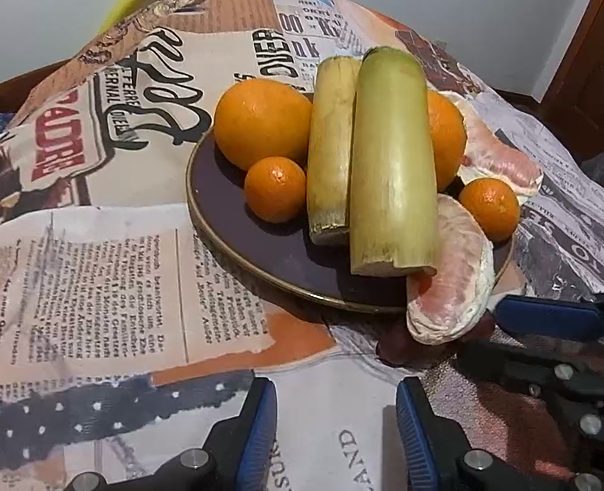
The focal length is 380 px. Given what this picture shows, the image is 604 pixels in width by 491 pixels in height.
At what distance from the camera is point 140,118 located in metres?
0.270

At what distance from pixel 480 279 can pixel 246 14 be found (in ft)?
1.554

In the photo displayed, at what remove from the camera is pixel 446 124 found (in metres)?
0.182

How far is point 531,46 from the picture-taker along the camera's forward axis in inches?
65.18

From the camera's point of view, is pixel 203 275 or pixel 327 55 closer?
pixel 203 275

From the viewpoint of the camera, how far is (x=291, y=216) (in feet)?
0.605

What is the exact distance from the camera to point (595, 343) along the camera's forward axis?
15.9 cm

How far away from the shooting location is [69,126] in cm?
23.9

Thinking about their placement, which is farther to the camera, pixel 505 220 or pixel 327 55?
pixel 327 55

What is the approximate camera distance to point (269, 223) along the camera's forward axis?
7.43 inches

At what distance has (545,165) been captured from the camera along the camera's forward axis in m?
0.324

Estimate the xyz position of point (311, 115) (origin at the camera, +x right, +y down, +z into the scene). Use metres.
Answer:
(0.004, -0.068, 0.189)

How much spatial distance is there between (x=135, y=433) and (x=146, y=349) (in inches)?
1.38

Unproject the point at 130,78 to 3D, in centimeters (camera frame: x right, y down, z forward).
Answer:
(-16.2, -16.0, 30.4)

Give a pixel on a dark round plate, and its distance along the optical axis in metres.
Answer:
(240,217), 0.185 metres

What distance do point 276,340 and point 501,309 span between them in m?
0.108

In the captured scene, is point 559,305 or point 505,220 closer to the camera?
point 559,305

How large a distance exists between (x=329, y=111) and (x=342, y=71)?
0.027m
